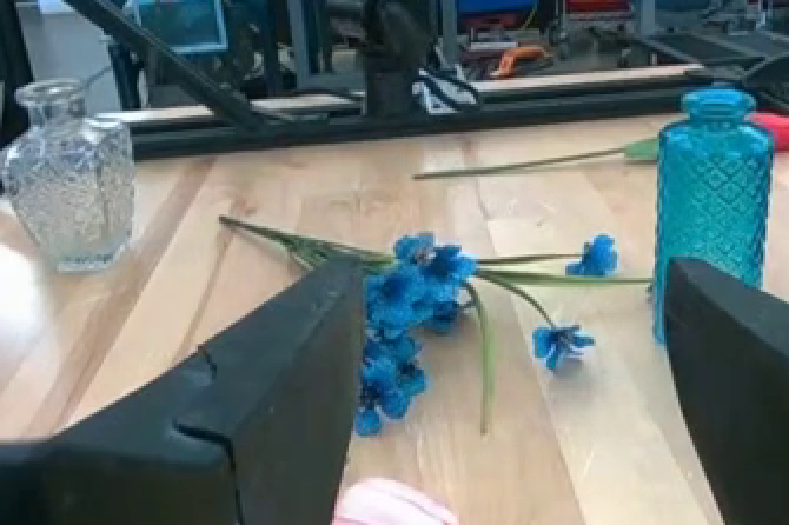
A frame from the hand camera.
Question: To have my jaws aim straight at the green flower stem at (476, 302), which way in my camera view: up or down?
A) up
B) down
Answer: B) down

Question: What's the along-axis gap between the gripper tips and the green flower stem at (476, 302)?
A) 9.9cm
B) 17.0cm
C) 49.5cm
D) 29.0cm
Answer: D) 29.0cm

